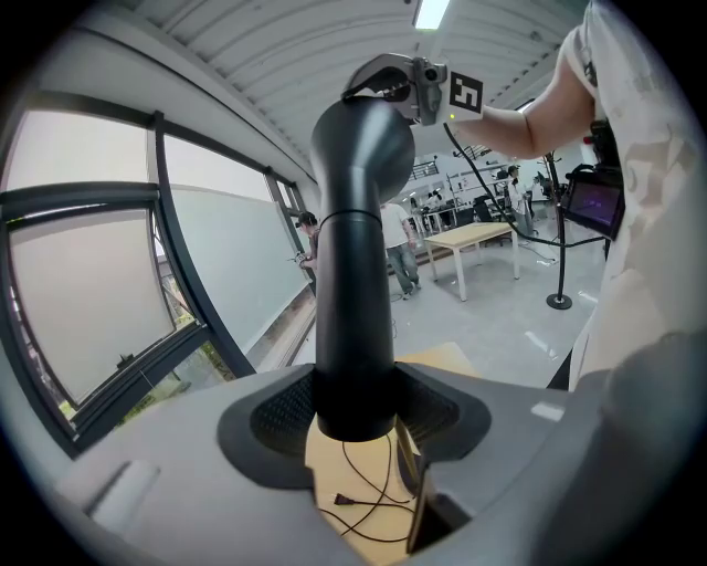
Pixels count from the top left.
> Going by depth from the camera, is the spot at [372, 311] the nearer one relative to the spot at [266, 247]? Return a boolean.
True
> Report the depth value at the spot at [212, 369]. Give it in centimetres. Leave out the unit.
75.1
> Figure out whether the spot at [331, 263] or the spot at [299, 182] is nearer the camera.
spot at [331, 263]
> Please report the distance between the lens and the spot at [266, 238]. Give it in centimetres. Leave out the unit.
172.9
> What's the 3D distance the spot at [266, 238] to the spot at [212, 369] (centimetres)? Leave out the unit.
142.1
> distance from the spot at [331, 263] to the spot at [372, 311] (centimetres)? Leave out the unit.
3.9
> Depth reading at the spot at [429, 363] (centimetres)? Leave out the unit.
51.9
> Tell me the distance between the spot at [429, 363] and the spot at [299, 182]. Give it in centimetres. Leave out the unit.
364.9
